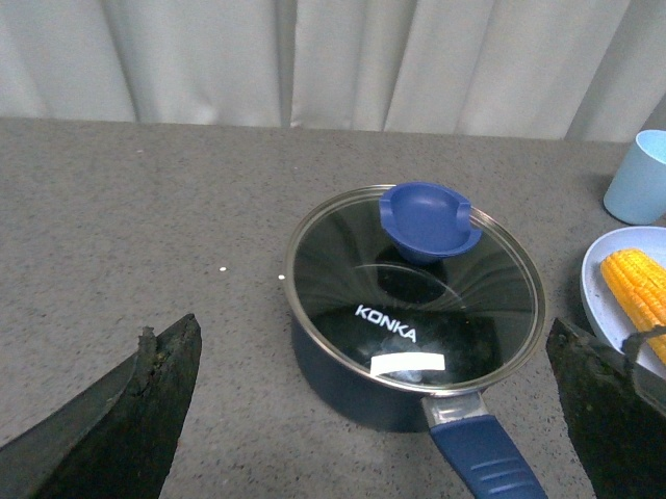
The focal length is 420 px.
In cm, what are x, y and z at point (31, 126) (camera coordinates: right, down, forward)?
(-36.5, -15.8, 50.0)

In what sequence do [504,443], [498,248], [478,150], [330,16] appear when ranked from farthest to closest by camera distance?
1. [478,150]
2. [330,16]
3. [498,248]
4. [504,443]

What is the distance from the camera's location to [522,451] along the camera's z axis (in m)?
0.28

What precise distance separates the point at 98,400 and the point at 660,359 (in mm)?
392

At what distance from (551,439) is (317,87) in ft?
1.41

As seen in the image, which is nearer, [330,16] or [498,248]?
[498,248]

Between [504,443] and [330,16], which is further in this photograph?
[330,16]

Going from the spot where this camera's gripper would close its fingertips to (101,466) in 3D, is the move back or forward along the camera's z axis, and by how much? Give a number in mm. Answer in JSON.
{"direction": "back", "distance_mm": 37}

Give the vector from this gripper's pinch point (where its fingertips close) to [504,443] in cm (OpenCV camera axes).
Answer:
(7.3, 7.2, 9.8)

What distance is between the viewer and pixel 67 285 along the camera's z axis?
1.131 feet

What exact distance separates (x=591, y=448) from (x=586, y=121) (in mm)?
624

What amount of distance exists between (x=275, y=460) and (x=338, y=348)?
9.8 cm

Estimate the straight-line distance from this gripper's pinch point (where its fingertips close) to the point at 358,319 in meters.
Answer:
0.14

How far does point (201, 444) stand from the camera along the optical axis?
10.51 inches

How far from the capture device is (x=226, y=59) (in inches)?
18.68

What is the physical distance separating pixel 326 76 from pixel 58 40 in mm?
294

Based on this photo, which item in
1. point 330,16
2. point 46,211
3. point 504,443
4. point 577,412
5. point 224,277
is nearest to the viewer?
point 577,412

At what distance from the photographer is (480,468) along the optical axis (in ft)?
0.62

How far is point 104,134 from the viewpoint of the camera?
50.1 centimetres

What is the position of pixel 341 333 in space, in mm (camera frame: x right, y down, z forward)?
(5, 43, 232)

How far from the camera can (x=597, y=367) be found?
8.1 cm

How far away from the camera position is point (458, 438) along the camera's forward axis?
207 millimetres

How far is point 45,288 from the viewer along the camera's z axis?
341mm

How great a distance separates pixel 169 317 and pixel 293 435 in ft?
0.45

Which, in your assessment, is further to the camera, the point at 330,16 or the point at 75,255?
the point at 330,16

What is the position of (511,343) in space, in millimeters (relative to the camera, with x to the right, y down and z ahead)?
(105, 51, 243)

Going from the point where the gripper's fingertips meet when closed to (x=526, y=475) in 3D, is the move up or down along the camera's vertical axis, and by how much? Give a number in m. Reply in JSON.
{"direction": "down", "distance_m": 0.079}
